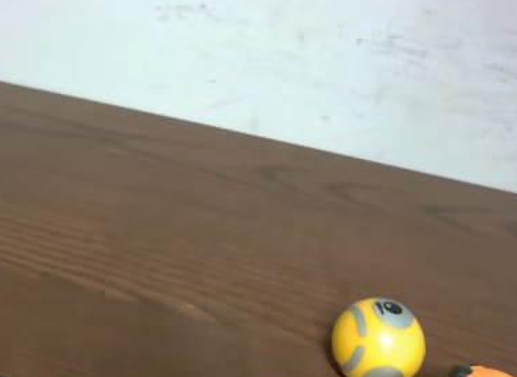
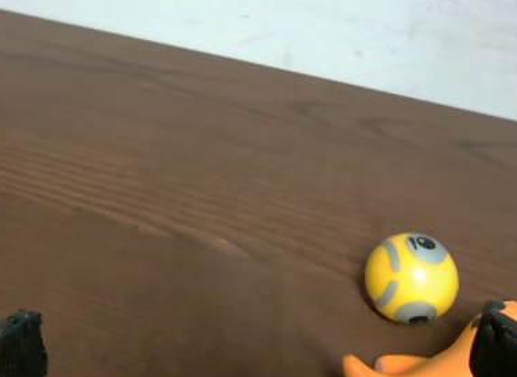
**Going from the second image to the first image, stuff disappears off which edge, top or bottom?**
bottom

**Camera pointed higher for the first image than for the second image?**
yes

